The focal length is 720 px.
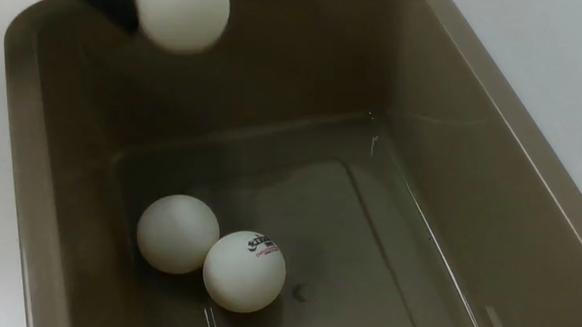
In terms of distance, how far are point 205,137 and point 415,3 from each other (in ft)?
0.477

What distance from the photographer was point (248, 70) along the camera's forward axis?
413 mm

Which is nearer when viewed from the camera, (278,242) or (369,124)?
(278,242)

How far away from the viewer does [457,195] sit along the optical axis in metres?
0.374

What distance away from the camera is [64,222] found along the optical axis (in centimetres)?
29.6

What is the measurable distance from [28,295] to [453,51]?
0.739 ft

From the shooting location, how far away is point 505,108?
0.331 metres

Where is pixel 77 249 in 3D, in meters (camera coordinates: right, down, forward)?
(-0.085, 0.035, 0.300)

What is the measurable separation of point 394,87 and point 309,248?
114 millimetres

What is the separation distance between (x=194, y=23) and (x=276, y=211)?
0.137m

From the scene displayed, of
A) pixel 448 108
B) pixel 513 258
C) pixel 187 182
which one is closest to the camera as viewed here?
pixel 513 258

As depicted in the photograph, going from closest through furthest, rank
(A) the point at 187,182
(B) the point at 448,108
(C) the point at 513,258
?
(C) the point at 513,258
(B) the point at 448,108
(A) the point at 187,182

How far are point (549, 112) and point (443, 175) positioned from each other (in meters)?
0.078

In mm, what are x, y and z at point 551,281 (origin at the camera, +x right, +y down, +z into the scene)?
(113, 51, 301)

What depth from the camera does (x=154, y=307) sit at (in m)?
0.362

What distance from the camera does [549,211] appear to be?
299mm

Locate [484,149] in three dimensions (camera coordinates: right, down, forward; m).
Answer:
(0.094, -0.007, 0.343)

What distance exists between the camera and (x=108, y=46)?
0.379m

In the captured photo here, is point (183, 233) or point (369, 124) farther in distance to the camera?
point (369, 124)

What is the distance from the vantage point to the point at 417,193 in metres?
0.413

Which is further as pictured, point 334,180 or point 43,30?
point 334,180

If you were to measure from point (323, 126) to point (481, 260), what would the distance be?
13.9 centimetres

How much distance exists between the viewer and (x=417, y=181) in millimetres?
414
